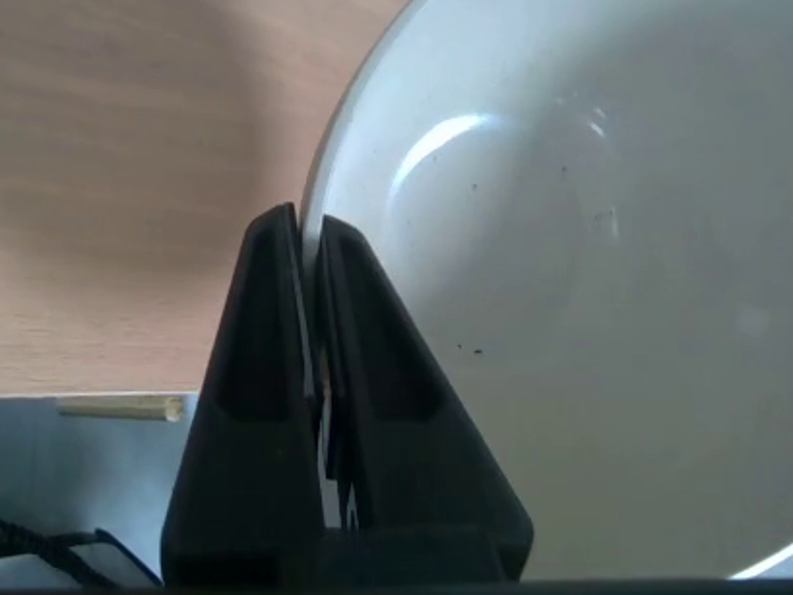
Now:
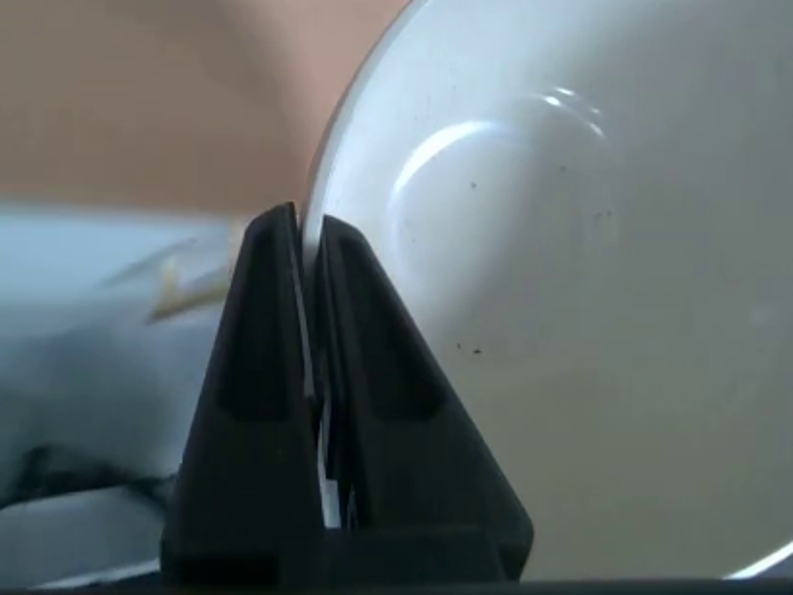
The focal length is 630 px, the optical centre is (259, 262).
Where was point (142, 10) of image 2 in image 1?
[21, 166]
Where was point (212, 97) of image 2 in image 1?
[101, 268]
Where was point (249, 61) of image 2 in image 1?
[151, 217]
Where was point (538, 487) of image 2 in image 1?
out of view
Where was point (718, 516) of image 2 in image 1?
out of view
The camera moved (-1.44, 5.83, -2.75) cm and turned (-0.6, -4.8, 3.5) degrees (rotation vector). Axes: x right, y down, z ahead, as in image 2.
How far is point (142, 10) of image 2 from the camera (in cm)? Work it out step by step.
In image 1: (21, 166)
Lens distortion: small
Without the rotation = (21, 166) rotated by (0.6, 4.8, -3.5) degrees = (74, 175)
Parallax in y = 175 - 10 = 165 px
Pixels from centre = 175 - 262 = -87 px
Depth = (focal length * move down - pixels from centre * move ahead) / parallax = (630 * 5.83 - (-87) * (-2.75)) / 165 = (3672.9 - 239.25) / 165 = 3433.65 / 165 = 20.8 cm
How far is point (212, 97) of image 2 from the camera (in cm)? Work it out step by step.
In image 1: (101, 268)
Lens distortion: small
Without the rotation = (101, 268) rotated by (0.6, 4.8, -3.5) degrees = (156, 269)
Parallax in y = 269 - 97 = 172 px
Pixels from centre = 269 - 262 = 7 px
Depth = (focal length * move down - pixels from centre * move ahead) / parallax = (630 * 5.83 - 7 * (-2.75)) / 172 = (3672.9 - (-19.25)) / 172 = 3692.15 / 172 = 21.5 cm
